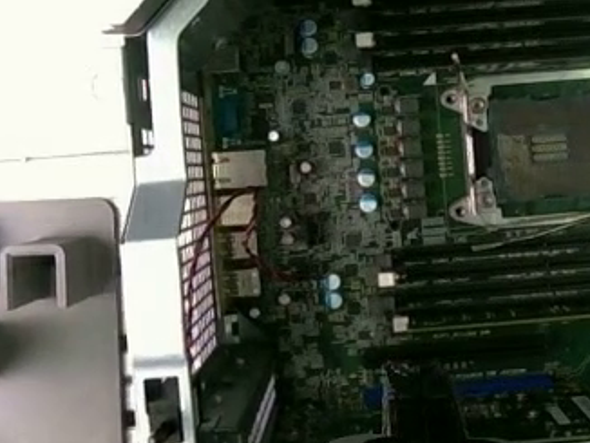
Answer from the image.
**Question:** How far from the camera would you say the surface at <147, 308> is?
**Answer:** 21.3 cm

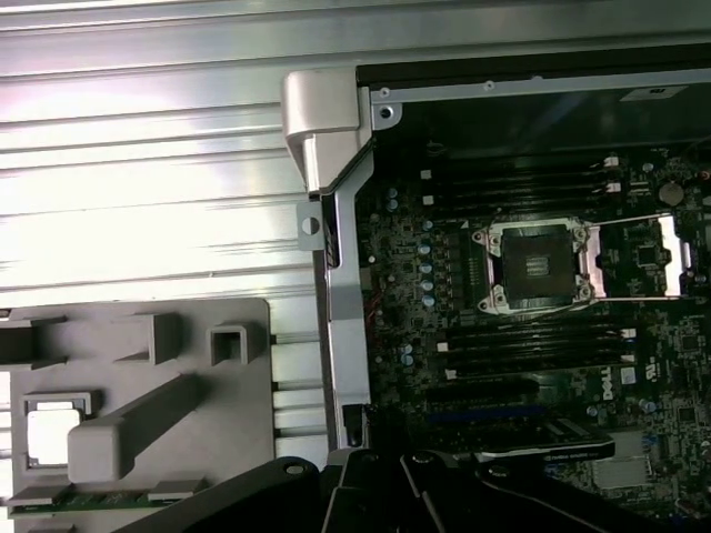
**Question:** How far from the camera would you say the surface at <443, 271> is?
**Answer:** 35.5 cm

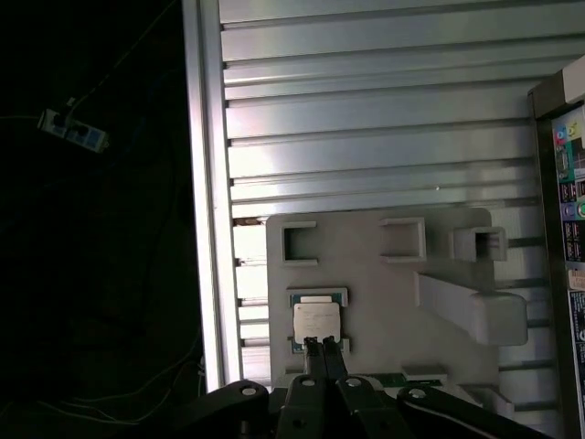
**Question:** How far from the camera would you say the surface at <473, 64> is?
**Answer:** 35.6 cm

